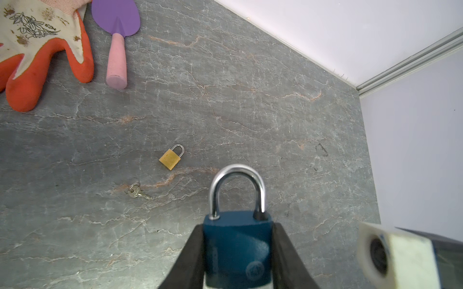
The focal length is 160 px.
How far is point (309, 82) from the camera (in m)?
0.510
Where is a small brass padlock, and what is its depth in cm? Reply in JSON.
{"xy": [169, 160], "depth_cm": 26.3}
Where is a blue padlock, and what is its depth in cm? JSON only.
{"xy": [238, 231], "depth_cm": 8.2}
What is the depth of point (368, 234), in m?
0.107
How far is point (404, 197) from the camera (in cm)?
46.5
